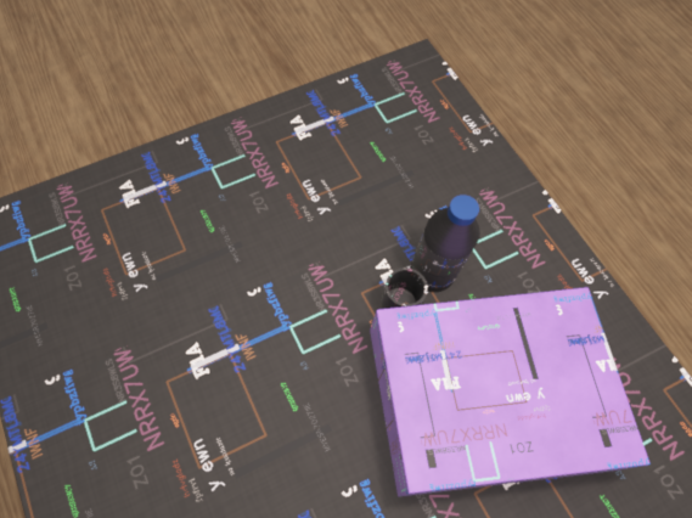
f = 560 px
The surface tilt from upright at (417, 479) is 90°.
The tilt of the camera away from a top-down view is 26°.
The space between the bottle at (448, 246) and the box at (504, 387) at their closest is 0.04 m.
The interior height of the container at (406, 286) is 0.05 m.
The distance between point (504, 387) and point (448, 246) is 0.16 m.
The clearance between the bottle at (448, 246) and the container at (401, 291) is 0.01 m.
